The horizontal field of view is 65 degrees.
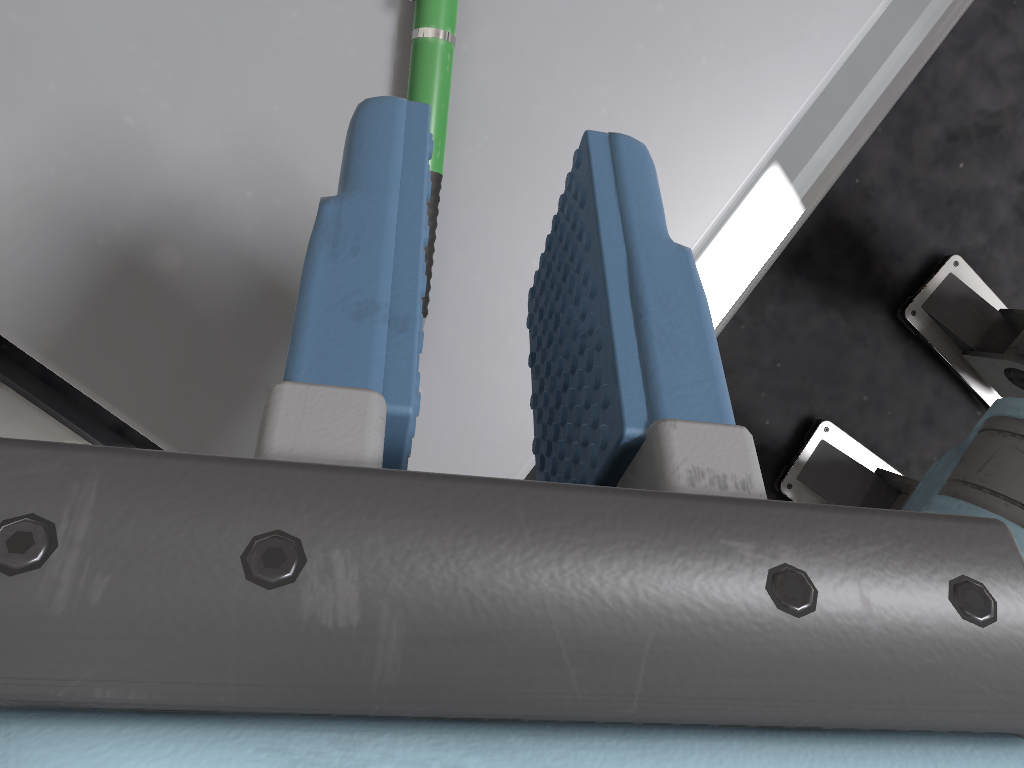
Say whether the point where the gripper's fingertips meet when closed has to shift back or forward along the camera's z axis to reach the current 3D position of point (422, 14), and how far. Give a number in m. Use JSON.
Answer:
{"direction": "forward", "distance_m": 0.057}

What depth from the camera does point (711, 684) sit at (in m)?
0.063

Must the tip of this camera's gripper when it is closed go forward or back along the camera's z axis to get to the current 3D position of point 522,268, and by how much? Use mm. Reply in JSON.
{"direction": "forward", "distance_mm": 74}

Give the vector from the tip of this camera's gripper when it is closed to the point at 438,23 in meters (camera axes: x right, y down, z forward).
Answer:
(-0.013, -0.056, 0.057)

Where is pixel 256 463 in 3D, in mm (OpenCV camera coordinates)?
(-21, 7, 66)

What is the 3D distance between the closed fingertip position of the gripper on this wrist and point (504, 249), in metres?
0.073

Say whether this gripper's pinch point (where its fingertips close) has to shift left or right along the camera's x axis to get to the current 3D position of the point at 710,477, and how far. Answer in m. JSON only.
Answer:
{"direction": "right", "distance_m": 0.024}

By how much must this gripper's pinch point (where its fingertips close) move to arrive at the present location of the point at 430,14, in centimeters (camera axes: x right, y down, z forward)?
(-1.4, -5.8, 5.7)

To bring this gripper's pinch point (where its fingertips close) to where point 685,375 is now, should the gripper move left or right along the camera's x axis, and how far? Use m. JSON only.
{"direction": "right", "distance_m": 0.024}

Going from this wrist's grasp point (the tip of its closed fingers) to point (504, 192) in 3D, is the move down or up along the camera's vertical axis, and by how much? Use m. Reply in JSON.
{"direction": "up", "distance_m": 0.021}

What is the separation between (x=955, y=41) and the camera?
1.179m

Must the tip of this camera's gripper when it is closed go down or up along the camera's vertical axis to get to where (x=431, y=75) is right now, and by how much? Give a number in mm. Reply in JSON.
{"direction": "up", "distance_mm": 44}

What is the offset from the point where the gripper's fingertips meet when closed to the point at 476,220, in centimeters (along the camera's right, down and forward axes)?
(-0.5, -1.3, 7.1)

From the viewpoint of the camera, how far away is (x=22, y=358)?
0.992 m

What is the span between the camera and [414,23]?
18.8 centimetres

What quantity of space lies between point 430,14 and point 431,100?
0.019m

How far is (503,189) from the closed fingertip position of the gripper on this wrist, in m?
0.075

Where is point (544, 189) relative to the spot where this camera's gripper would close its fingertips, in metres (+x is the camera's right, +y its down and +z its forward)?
(0.012, -0.022, 0.074)
